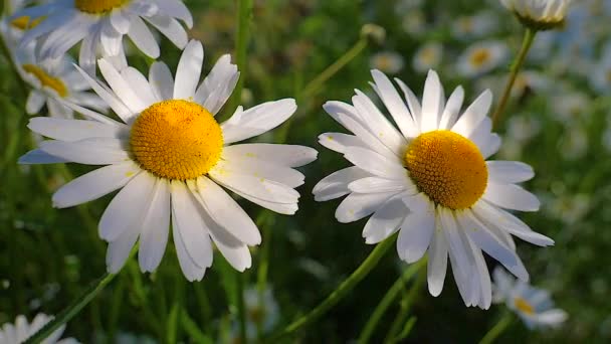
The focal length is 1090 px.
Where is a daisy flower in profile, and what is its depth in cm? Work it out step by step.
Location: (176, 163)
Opposite edges: (29, 127), (298, 195)
Apparent size = sqrt((298 - 29)**2 + (195 - 127)**2) = 277 px
Real size ~ 4.8 cm
Distance from the camera = focal length * real size / apparent size = 1090 * 4.8 / 277 = 18.9 cm
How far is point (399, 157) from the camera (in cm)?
20.6
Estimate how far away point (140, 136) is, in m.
0.187
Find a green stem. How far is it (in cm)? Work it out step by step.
Location: (339, 291)
Opposite edges: (271, 342), (396, 235)
Apparent size = sqrt((396 - 271)**2 + (342 - 235)**2) = 165 px
Real size ~ 3.0 cm
Distance from the camera = focal length * real size / apparent size = 1090 * 3.0 / 165 = 19.8 cm
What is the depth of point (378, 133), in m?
0.203
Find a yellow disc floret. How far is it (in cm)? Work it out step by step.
Location: (176, 140)
Opposite edges: (132, 135), (222, 145)
Apparent size = sqrt((222 - 132)**2 + (145 - 135)**2) = 91 px
Real size ~ 1.6 cm
Distance from the camera = focal length * real size / apparent size = 1090 * 1.6 / 91 = 19.2 cm
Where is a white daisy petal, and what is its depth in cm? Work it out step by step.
Location: (75, 129)
Opposite edges: (27, 126), (129, 132)
Apparent size = sqrt((129 - 27)**2 + (132 - 126)**2) = 102 px
Real size ~ 1.7 cm
Distance from the camera = focal length * real size / apparent size = 1090 * 1.7 / 102 = 18.2 cm
